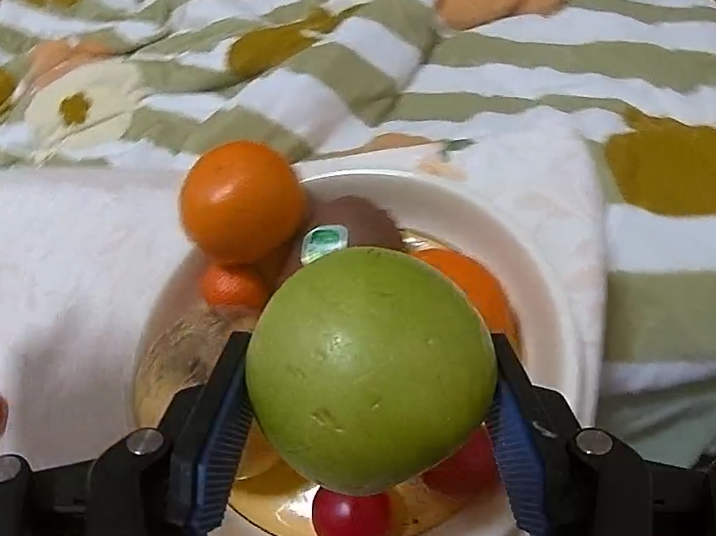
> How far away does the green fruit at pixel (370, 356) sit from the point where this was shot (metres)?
Around 0.086 m.
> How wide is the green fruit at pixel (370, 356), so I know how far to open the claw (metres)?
It measures about 0.049 m.
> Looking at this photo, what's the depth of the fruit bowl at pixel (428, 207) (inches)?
9.6 in or so.
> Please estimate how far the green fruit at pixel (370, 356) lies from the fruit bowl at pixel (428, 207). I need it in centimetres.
It's about 16.5 cm.
